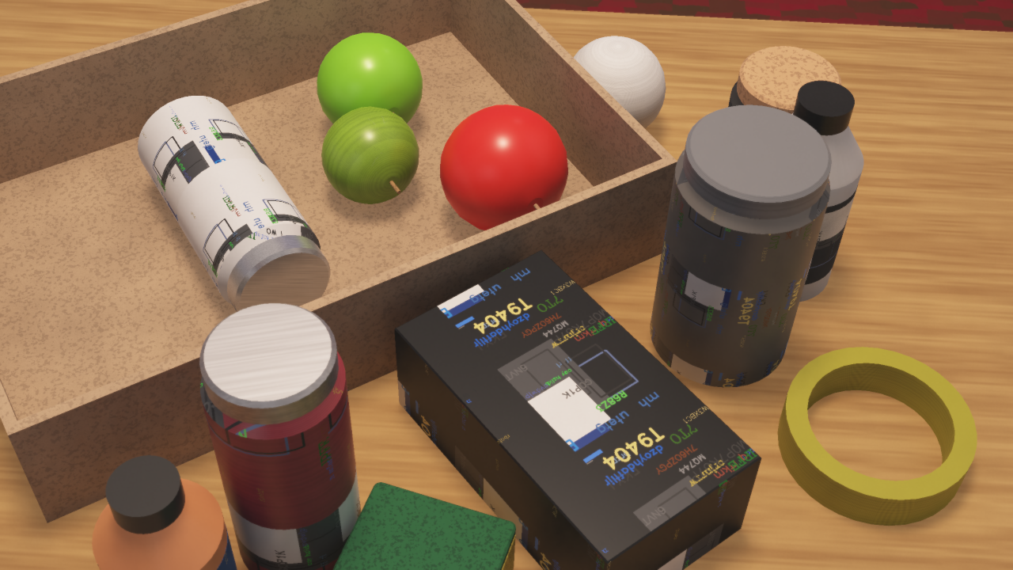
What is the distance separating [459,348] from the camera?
0.645 m

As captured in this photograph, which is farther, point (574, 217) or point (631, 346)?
point (574, 217)

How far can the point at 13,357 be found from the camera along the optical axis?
712mm

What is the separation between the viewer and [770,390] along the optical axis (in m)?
0.712

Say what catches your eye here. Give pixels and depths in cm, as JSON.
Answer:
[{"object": "box", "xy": [571, 425], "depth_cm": 61.4}]

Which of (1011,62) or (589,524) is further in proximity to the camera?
(1011,62)

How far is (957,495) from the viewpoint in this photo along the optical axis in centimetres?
66.8

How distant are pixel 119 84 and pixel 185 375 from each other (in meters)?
0.260

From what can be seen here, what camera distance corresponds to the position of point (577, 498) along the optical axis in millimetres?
587

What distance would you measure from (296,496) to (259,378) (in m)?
0.067

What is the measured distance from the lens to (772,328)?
67.6 cm

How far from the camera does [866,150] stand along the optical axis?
850mm

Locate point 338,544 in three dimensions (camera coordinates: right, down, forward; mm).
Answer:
(-79, 122, 604)

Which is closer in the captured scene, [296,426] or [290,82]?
[296,426]

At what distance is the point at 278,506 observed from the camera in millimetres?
562

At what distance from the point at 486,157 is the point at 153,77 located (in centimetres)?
23.5

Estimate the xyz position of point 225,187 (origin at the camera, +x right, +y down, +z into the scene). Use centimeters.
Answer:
(-15.7, -5.5, 71.9)

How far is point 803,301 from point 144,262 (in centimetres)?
39.2
